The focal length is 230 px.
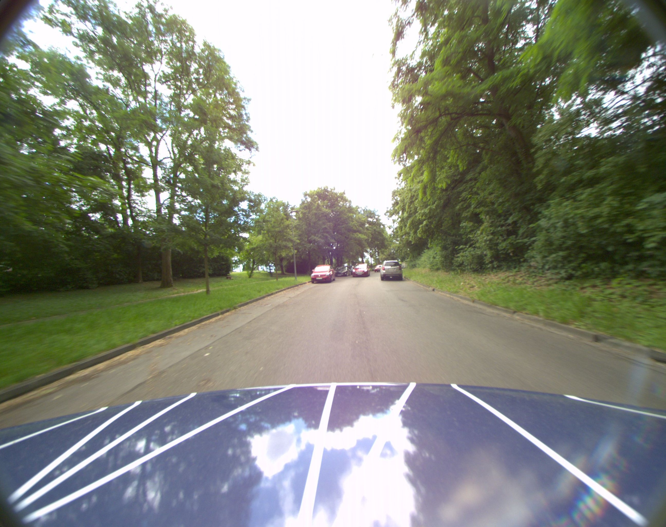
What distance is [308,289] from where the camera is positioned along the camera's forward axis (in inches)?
619

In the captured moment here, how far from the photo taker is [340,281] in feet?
69.1

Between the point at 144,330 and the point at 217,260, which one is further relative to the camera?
the point at 217,260

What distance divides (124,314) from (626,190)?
13.0m

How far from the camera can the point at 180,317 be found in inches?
268

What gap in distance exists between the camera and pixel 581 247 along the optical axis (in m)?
6.18

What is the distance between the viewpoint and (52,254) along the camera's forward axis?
1130 cm

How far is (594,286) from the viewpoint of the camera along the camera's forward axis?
6.05 m

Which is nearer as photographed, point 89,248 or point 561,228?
point 561,228

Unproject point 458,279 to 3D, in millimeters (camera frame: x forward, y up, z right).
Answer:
(12751, -697, 6778)

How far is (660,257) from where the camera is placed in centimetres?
490

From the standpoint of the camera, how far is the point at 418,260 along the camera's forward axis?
1161 inches

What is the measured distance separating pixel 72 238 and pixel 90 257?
1887mm

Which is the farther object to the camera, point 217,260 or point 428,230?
point 217,260

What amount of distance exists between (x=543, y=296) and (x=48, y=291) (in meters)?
21.3

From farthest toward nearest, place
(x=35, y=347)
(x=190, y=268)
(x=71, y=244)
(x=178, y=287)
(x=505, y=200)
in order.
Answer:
1. (x=190, y=268)
2. (x=178, y=287)
3. (x=71, y=244)
4. (x=505, y=200)
5. (x=35, y=347)

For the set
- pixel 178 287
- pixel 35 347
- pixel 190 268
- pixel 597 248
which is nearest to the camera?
pixel 35 347

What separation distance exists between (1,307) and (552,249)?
65.9 ft

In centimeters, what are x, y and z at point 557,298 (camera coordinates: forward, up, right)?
(603, -83, 575)

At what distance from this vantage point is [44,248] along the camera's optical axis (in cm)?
1077

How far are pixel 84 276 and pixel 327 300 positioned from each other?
13.9 metres

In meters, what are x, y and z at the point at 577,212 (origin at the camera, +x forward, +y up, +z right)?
(5.52, 1.26, 5.76)

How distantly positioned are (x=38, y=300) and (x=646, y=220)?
21.0m
